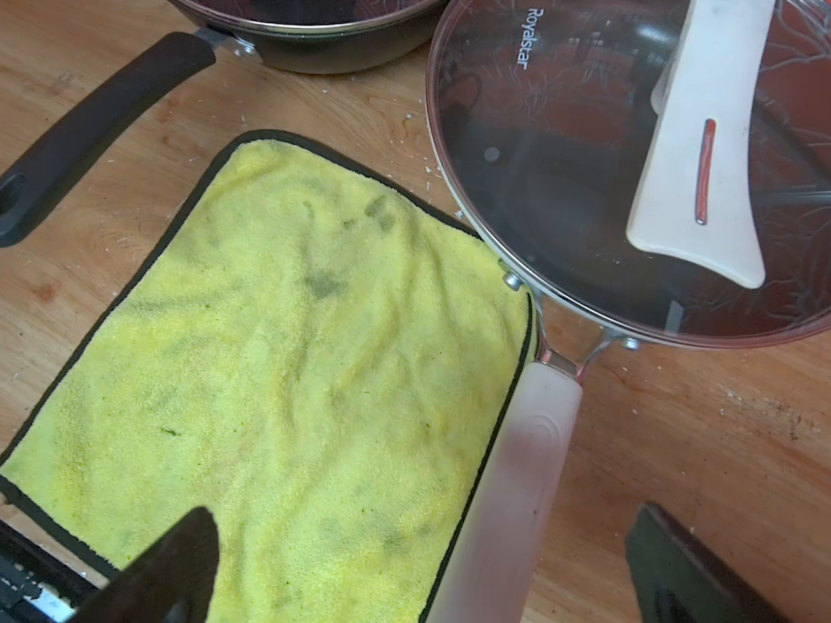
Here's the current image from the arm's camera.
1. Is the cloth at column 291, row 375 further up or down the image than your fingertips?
up
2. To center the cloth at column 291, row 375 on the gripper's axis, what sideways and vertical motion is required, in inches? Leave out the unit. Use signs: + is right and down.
-3.8, 3.9
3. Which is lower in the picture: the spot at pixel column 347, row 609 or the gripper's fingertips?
the spot at pixel column 347, row 609
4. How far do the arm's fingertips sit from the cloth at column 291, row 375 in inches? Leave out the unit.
8.8
